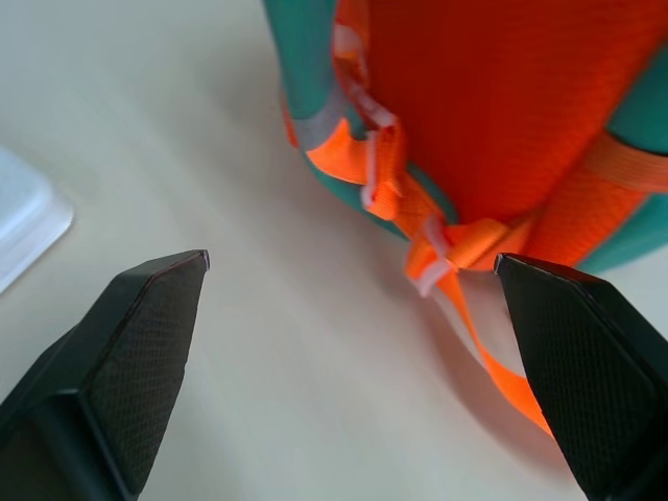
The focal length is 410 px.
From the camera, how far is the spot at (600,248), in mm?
121mm or so.
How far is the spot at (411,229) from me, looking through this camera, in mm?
About 165mm.
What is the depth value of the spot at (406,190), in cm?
Depth: 16.3cm.
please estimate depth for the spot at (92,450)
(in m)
Somewhere near 0.056m.
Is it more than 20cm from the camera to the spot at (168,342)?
no
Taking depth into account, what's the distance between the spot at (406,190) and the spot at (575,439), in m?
Approximately 0.110m.
